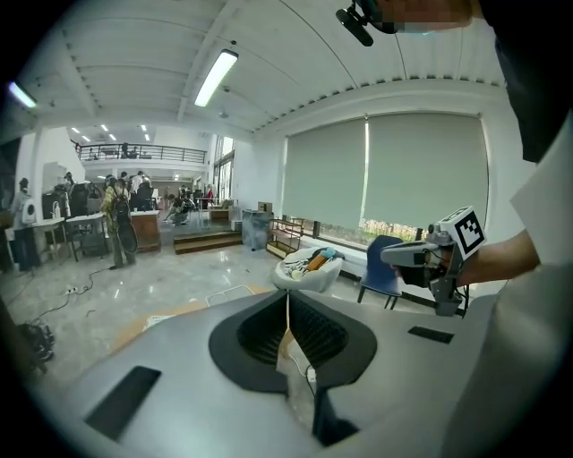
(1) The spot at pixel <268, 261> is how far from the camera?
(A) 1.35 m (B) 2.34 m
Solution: (B)
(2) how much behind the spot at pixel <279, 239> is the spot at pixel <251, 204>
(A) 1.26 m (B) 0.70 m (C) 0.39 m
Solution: (B)
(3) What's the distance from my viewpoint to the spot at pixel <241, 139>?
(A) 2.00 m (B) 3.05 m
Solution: (B)
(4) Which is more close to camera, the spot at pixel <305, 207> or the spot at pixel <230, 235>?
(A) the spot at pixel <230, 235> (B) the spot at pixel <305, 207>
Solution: (B)
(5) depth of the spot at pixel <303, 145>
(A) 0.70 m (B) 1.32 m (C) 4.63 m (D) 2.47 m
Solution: (D)
